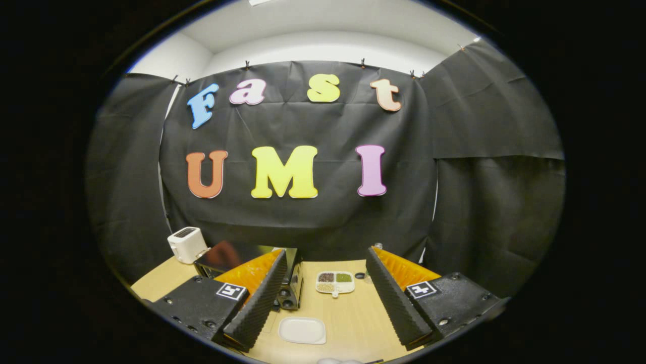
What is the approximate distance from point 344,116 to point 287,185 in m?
0.53

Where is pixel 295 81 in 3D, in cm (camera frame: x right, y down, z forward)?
(-17.3, -71.8, 78.2)

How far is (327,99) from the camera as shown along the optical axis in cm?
81.5

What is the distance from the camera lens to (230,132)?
29.32 inches

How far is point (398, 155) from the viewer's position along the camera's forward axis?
0.84 meters

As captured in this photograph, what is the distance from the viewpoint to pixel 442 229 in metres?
0.73

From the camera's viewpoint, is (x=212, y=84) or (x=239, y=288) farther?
(x=212, y=84)

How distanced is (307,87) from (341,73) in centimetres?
26.2

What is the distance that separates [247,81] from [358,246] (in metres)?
1.34

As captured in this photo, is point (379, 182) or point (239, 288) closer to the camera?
point (239, 288)

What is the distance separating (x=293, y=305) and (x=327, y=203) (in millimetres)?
574

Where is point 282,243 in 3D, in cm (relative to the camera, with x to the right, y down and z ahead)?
(-22.7, 36.0, 81.1)

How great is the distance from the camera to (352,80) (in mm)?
810

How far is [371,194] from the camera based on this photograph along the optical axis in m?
0.83

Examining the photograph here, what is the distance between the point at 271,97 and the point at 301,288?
1108mm

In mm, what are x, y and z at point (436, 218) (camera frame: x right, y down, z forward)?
(697, 234, 801)

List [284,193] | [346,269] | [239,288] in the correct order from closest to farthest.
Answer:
[239,288] < [346,269] < [284,193]

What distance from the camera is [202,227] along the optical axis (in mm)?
746

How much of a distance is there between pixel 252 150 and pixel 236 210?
14.96 inches

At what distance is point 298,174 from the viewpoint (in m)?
0.83

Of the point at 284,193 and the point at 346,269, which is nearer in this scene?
the point at 346,269

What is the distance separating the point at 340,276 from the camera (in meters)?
0.60

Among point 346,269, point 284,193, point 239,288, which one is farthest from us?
point 284,193
